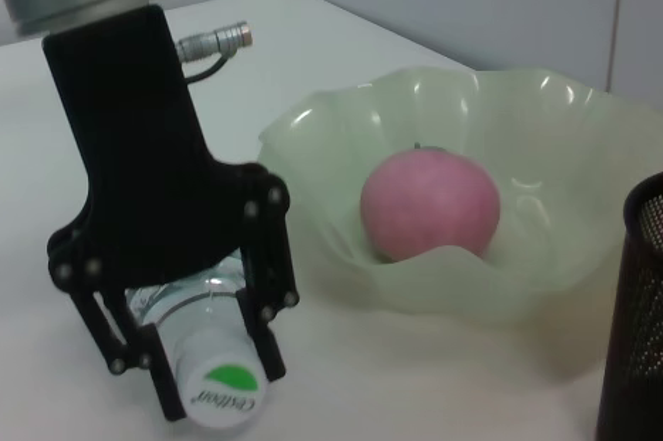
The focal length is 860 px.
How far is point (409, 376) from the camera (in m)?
0.374
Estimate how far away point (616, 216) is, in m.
0.443
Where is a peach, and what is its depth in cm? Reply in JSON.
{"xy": [430, 204], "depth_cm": 41.0}
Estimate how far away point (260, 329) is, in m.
0.335
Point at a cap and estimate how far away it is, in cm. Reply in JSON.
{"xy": [219, 389], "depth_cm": 32.5}
